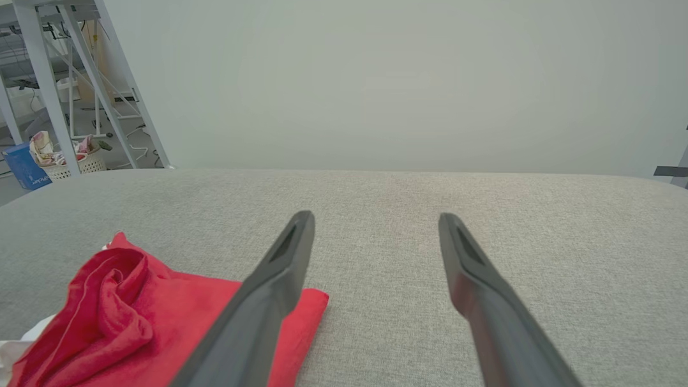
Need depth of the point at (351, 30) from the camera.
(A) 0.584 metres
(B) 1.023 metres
A
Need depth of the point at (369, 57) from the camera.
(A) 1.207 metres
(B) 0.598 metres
B
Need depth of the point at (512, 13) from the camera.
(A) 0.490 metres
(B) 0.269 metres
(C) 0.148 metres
A
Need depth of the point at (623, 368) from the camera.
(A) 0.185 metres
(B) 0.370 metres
A
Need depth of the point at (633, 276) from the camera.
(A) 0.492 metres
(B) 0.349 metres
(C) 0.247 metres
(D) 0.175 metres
C
